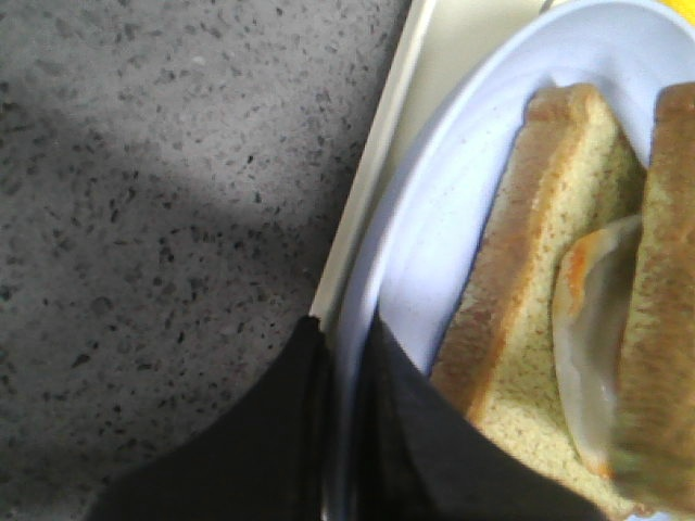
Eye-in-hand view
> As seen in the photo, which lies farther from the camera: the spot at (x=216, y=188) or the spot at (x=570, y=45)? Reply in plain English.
Farther: the spot at (x=570, y=45)
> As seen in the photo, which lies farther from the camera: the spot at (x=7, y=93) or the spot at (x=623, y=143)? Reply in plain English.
Farther: the spot at (x=623, y=143)
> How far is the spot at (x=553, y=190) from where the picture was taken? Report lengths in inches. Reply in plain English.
Roughly 6.1 inches.
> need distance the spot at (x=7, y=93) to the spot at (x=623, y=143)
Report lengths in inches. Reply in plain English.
It's about 6.5 inches.
